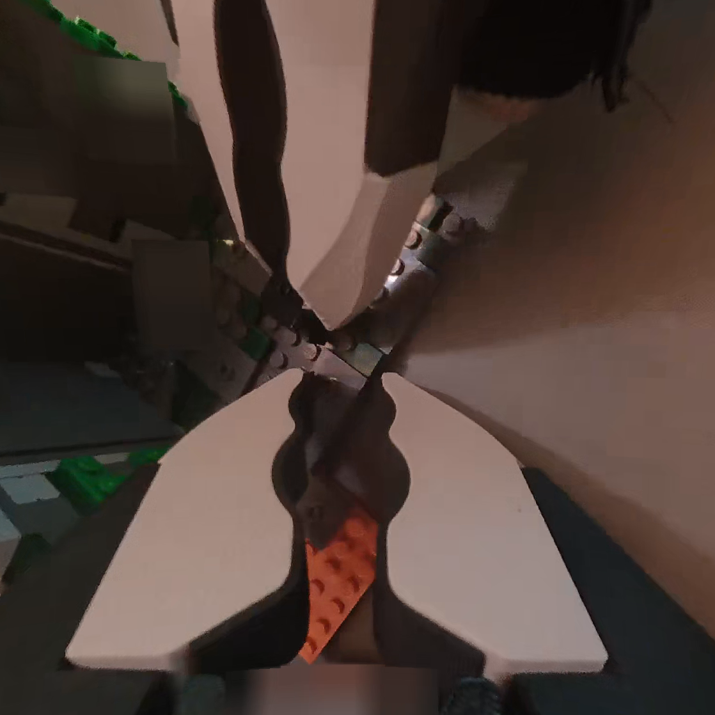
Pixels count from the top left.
* **point (479, 332) vs point (402, 226) nearer:** point (402, 226)
* **lens-to-point (655, 167) distance (cm):** 12.7
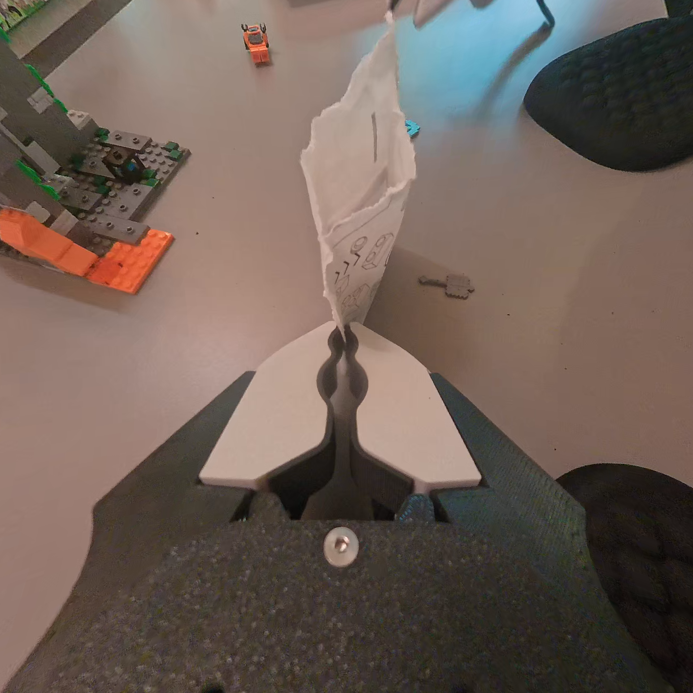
* **point (674, 507) vs point (500, 149) nearer:** point (674, 507)
* **lens-to-point (74, 301) distance (cm):** 18.1
